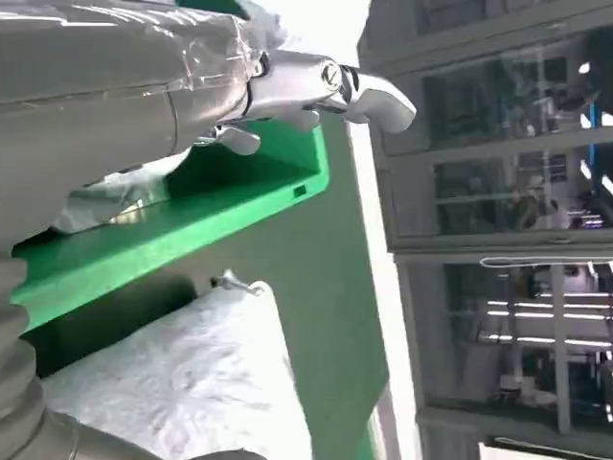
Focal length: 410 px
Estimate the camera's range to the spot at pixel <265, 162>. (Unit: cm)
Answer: The spot at pixel <265, 162> sits about 37.1 cm away.
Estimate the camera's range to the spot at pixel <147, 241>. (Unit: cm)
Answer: Estimated at 21.3 cm.
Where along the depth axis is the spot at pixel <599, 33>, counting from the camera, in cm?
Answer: Depth: 206.2 cm.
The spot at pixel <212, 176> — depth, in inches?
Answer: 15.0 in.
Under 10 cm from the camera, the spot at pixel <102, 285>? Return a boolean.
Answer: false
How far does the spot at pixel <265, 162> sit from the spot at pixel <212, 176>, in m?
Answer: Just about 0.053 m.
